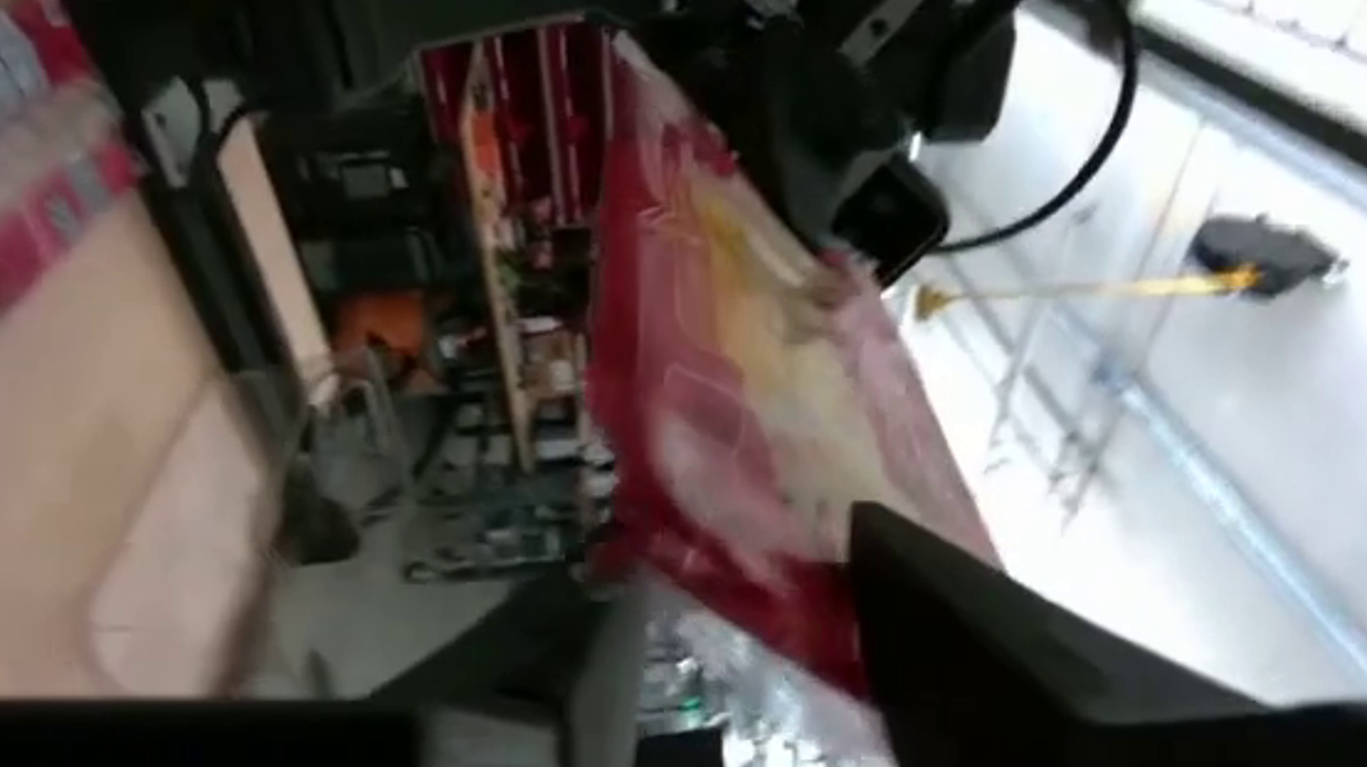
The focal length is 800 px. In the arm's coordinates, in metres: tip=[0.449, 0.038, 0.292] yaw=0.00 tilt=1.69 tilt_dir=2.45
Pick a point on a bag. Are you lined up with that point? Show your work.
Bag: pixel (736, 373)
Going straight down, the gripper lands at: (746, 534)
Error right in the image ≈ -0.022 m
Error up in the image ≈ -0.006 m (as if seen from straight overhead; perspective puts the point's pixel above the landing spot)
Image right, in the arm's axes = (cos(yaw), sin(yaw)) = (cos(0.00), sin(0.00)) = (1.000, 0.000)
Image up, in the arm's axes = (-sin(yaw), cos(yaw)) = (0.000, 1.000)
Move = error right * image right + error up * image up = -0.022 * (1.000, 0.000) + (-0.006) * (0.000, 1.000) = (-0.022, -0.006) m
Goal = tip + move = (0.449, 0.038) + (-0.022, -0.006) = (0.427, 0.032) m
Distance to move = sqrt((-0.022)^2 + (-0.006)^2) = 0.023 m
Lined up (within 0.02 m)? 0.023 >= 0.02, so no
